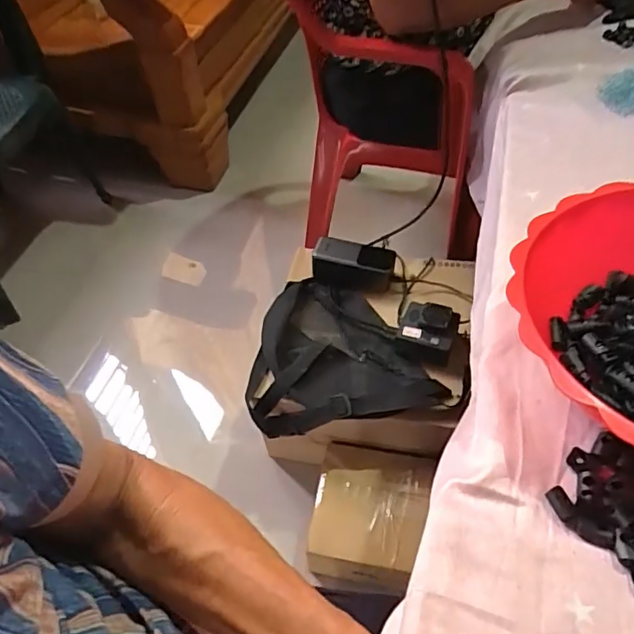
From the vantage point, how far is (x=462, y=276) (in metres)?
0.909

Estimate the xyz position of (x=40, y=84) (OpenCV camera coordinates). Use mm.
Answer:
(-518, -435, 999)

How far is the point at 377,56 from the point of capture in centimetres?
82.9

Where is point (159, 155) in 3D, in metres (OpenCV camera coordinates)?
(-0.376, -0.386, 1.278)

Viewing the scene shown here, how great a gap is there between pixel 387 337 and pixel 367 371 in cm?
6.5

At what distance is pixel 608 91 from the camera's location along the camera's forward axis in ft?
2.162

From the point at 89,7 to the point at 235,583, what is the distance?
1366 mm

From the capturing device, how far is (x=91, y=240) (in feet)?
5.011

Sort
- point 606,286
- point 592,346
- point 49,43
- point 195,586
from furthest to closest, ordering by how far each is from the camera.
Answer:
point 49,43 > point 606,286 > point 592,346 > point 195,586

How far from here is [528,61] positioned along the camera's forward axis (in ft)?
2.422

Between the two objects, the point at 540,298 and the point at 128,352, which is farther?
the point at 128,352

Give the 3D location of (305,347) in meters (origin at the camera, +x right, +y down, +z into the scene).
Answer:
(-0.016, 0.045, 0.794)

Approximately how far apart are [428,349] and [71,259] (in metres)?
1.208

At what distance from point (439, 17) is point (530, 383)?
679 millimetres

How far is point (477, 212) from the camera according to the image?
890 mm

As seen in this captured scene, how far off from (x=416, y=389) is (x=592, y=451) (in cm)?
39.3

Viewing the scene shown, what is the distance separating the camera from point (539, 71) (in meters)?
0.711

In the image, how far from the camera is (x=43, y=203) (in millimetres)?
1325

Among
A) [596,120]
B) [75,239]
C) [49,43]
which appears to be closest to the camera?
[596,120]

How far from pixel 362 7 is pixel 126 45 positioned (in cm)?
60.4

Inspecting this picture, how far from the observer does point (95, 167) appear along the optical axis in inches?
53.11

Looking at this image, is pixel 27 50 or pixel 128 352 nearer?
pixel 27 50

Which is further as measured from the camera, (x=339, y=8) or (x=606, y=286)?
(x=339, y=8)
